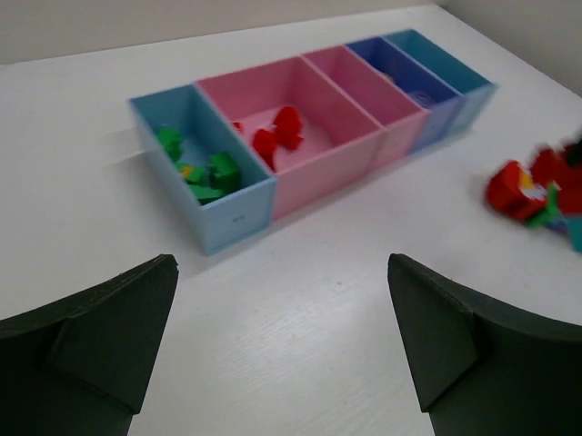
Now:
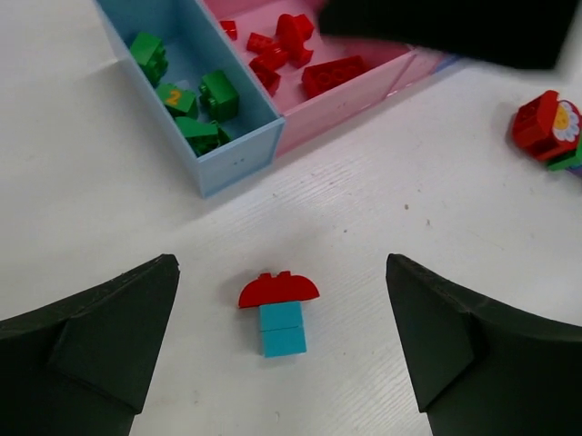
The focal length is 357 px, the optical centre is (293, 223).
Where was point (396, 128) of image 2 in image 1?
[380, 197]
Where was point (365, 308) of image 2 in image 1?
[364, 356]
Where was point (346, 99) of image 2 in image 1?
[331, 168]
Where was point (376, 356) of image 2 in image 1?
[380, 407]
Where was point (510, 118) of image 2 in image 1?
[482, 187]
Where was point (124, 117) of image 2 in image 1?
[143, 192]
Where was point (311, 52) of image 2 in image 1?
[302, 139]
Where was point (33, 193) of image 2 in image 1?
[57, 252]
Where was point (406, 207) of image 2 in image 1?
hidden
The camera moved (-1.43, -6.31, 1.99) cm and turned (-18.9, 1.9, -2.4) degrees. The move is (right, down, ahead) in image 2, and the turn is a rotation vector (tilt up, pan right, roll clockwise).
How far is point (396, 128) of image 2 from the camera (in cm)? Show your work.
In image 1: (380, 197)
Lens distortion: small
Corrected for the turn = (380, 197) rotated by (18.9, -1.9, 2.4) degrees = (378, 76)
Disparity in y = 76 - 128 = -52 px
Pixels from centre = 76 - 223 = -147 px
Depth = (focal length * move down - pixels from centre * move ahead) / disparity = (357 * (-6.31) - (-147) * 1.99) / (-52) = (-2252.67 - (-292.53)) / (-52) = -1960.14 / (-52) = 37.7 cm
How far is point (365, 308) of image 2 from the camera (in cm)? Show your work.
In image 1: (364, 356)
Lens distortion: small
Corrected for the turn = (364, 356) rotated by (18.9, -1.9, 2.4) degrees = (345, 235)
Disparity in y = 235 - 308 = -73 px
Pixels from centre = 235 - 223 = 12 px
Depth = (focal length * move down - pixels from centre * move ahead) / disparity = (357 * (-6.31) - 12 * 1.99) / (-73) = (-2252.67 - 23.88) / (-73) = -2276.55 / (-73) = 31.2 cm
